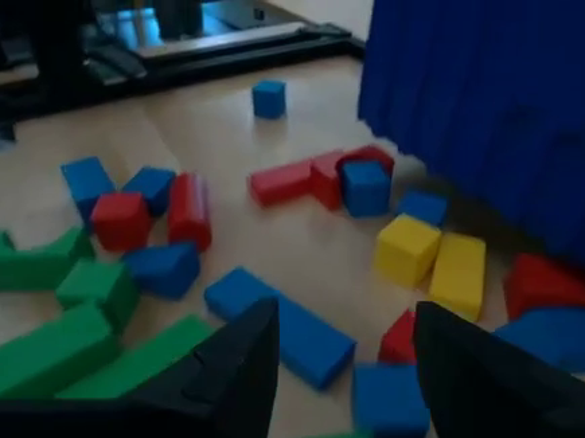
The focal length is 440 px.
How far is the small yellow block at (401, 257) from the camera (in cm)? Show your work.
Physical size: about 4.1 cm
Endpoints: (392, 280), (417, 220)
Apparent size = sqrt((417 - 392)^2 + (280 - 220)^2) = 65 px
Depth = focal length * physical size / apparent size = 440 * 4.1 / 65 = 27.8 cm
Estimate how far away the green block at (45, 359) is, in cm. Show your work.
Physical size: about 3.1 cm
Endpoints: (31, 332), (60, 388)
Apparent size = sqrt((60 - 31)^2 + (388 - 332)^2) = 63 px
Depth = focal length * physical size / apparent size = 440 * 3.1 / 63 = 21.7 cm
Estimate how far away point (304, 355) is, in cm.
22.4
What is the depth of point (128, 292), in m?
0.26
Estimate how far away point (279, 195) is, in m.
0.34
